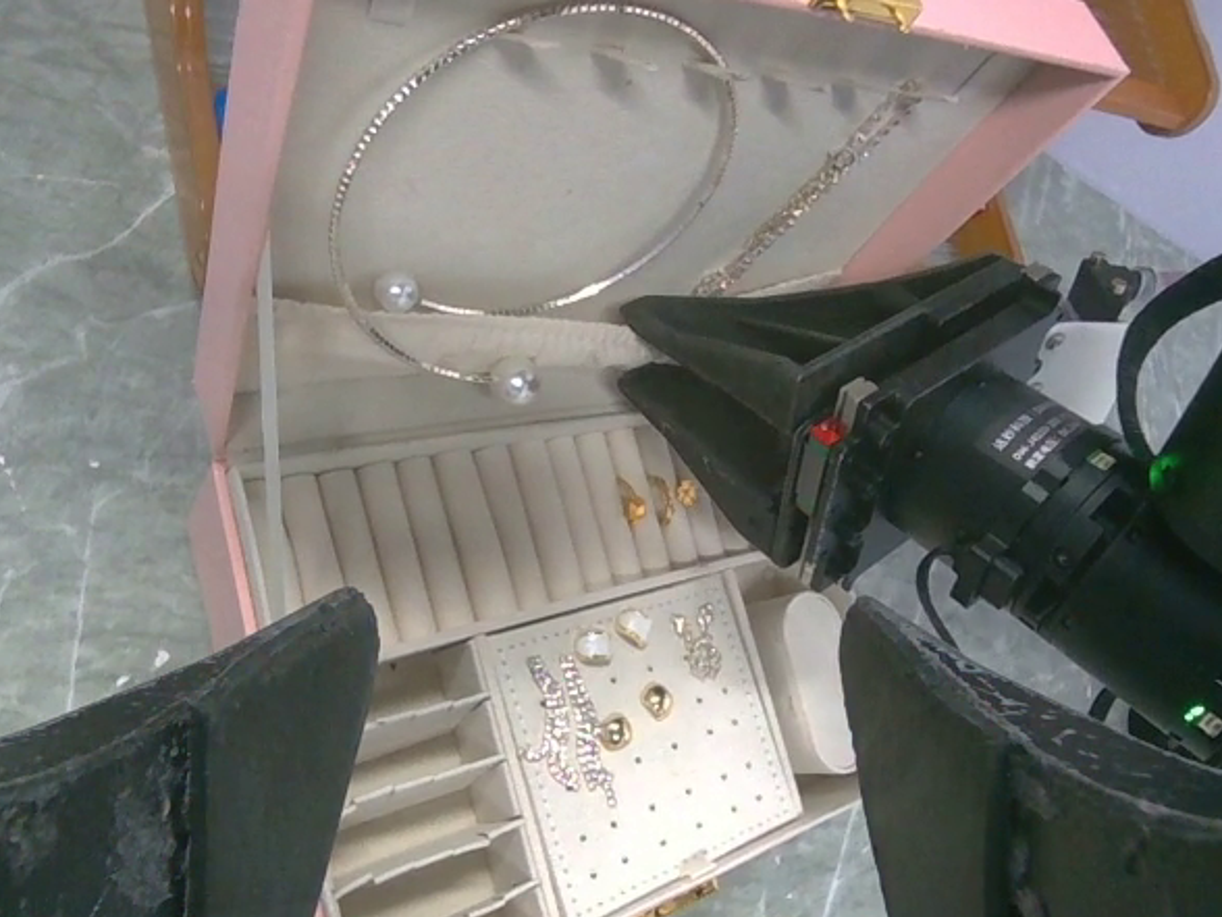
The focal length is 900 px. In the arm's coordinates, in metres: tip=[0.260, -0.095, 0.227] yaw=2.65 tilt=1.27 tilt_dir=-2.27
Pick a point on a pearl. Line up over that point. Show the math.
Pearl: pixel (395, 285)
Where the gripper would land: (300, 709)
Error right in the picture ≈ -0.020 m, ignoring height (the point only appears right of the landing spot because of the viewpoint)
Error up in the picture ≈ 0.096 m
Picture right, in the arm's axes = (cos(yaw), sin(yaw)) = (cos(2.65), sin(2.65)) = (-0.882, 0.472)
Picture up, in the arm's axes = (-sin(yaw), cos(yaw)) = (-0.472, -0.882)
Move = error right × picture right + error up × picture up = -0.020 × (-0.882, 0.472) + 0.096 × (-0.472, -0.882) = (-0.028, -0.094) m
Target = tip + move = (0.260, -0.095) + (-0.028, -0.094) = (0.232, -0.189) m
Length of the move = √((-0.028)² + (-0.094)²) = 0.098 m
Lined up already (within 0.02 m)? 0.098 ≥ 0.02, so no
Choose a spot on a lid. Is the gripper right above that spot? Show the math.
Lid: pixel (537, 161)
Where the gripper would land: (300, 709)
Error right in the picture ≈ 0.000 m
Error up in the picture ≈ 0.116 m
Picture right, in the arm's axes = (cos(yaw), sin(yaw)) = (cos(2.65), sin(2.65)) = (-0.882, 0.472)
Picture up, in the arm's axes = (-sin(yaw), cos(yaw)) = (-0.472, -0.882)
Move = error right × picture right + error up × picture up = 0.000 × (-0.882, 0.472) + 0.116 × (-0.472, -0.882) = (-0.055, -0.102) m
Target = tip + move = (0.260, -0.095) + (-0.055, -0.102) = (0.205, -0.197) m
Length of the move = √((-0.055)² + (-0.102)²) = 0.116 m
Lined up (within 0.02 m)? 0.116 ≥ 0.02, so no
